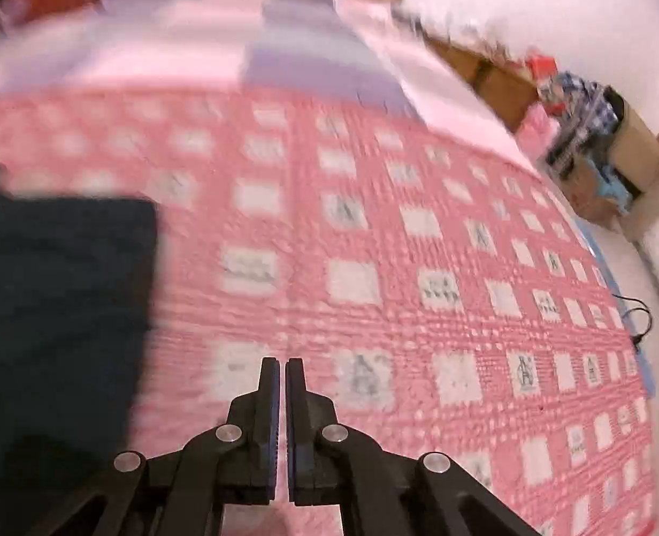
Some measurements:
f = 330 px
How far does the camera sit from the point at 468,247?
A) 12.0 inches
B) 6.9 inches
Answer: A) 12.0 inches
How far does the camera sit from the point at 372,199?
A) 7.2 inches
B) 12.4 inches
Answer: B) 12.4 inches
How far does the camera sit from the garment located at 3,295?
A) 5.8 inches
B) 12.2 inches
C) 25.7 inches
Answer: A) 5.8 inches
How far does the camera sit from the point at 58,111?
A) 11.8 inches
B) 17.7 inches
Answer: A) 11.8 inches
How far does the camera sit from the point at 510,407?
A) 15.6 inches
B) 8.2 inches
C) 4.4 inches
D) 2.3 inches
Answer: B) 8.2 inches
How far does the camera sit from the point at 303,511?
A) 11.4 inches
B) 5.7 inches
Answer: B) 5.7 inches
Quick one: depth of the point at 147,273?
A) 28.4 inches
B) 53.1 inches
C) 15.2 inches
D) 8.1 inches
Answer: D) 8.1 inches
